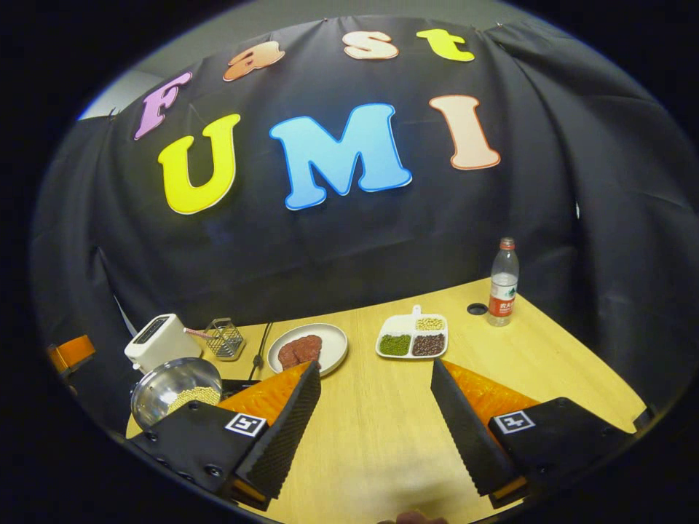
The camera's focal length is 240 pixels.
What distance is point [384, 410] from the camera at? 32.9 centimeters
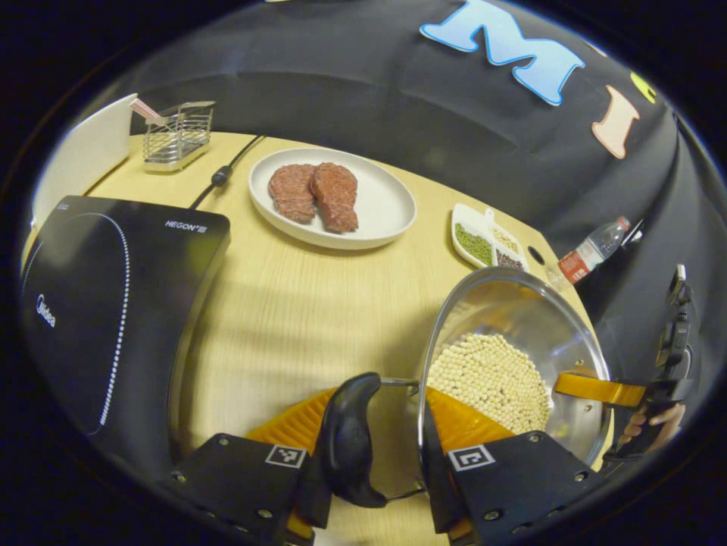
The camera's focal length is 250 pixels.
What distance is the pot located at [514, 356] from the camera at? 21.9 centimeters
